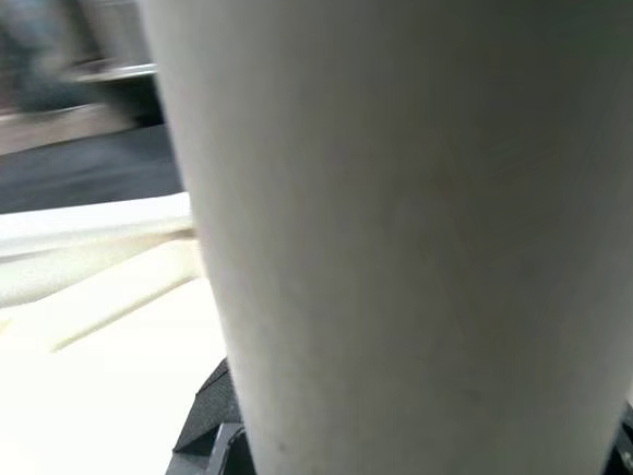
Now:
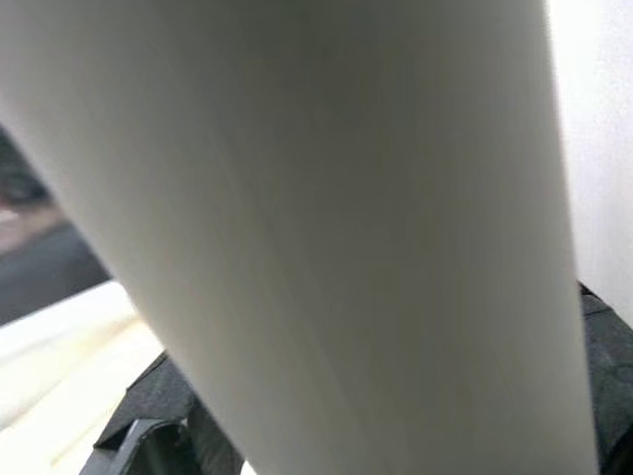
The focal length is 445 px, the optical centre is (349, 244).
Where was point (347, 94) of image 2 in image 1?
out of view
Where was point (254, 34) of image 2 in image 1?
out of view
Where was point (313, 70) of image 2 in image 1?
out of view
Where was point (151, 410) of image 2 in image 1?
on the gripper
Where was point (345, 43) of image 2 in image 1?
out of view
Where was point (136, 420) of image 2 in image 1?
on the gripper
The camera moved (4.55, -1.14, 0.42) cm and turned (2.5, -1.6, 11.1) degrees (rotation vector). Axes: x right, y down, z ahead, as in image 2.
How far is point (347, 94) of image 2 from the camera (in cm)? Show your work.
In image 1: out of view, so can't triangulate
Estimated depth: about 4.3 cm
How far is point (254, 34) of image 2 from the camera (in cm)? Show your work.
In image 1: out of view, so can't triangulate
Estimated depth: about 4.2 cm
